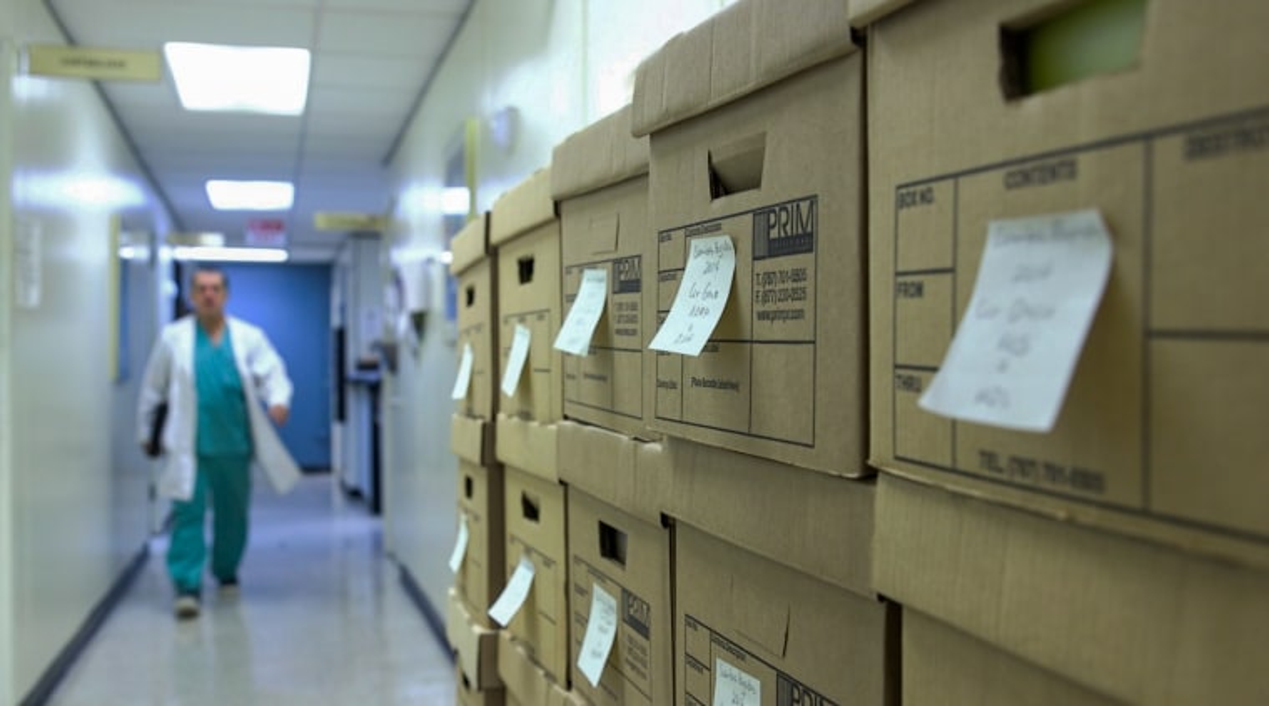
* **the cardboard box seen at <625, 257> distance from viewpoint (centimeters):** 115
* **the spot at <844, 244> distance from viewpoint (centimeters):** 95
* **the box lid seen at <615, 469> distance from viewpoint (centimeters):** 115
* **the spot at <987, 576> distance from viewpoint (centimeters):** 89
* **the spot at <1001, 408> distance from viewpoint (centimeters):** 85
